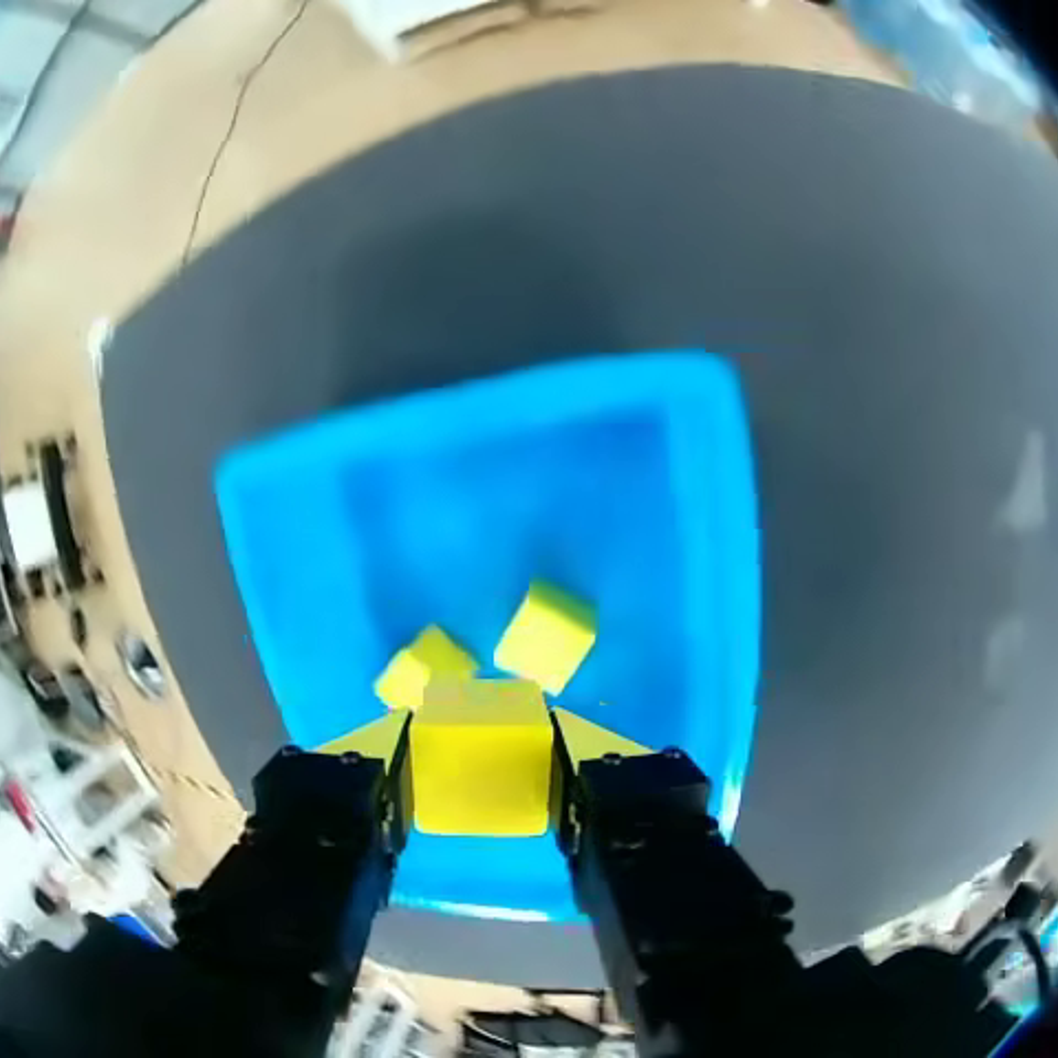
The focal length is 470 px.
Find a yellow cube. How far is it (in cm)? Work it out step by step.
Location: (549, 638)
Opposite edges: (512, 619), (583, 658)
Span in the image = sqrt((583 - 512)^2 + (658 - 619)^2) = 81 px
Real span ≈ 3.2 cm
Depth = focal length * real span / span in the image = 470 * 3.2 / 81 = 18.6 cm
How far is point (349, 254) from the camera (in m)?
0.18
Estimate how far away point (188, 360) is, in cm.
21.2
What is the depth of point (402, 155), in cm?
16.5
